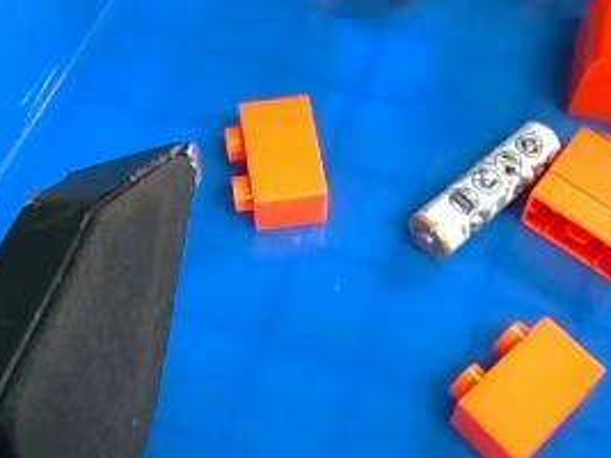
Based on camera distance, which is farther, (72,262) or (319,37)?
(319,37)

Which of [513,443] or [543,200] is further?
[543,200]

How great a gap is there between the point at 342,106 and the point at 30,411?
186mm

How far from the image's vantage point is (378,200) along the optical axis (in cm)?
23.2

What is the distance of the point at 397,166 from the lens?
0.236 m

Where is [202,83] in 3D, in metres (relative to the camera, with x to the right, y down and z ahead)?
(-0.028, -0.040, 0.250)

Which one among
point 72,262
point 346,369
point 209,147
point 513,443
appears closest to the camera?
point 72,262

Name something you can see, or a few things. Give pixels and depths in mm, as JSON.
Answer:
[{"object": "battery", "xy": [483, 191], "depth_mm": 218}]

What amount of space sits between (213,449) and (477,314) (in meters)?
0.067

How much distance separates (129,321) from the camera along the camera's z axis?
84 mm

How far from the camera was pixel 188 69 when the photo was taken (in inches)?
9.93

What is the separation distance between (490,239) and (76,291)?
0.540 ft

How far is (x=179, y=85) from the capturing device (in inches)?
9.82

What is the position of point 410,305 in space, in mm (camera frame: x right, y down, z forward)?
(25, 18, 218)

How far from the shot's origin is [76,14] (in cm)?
24.9

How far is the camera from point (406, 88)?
24.9 cm

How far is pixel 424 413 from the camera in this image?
0.677 ft
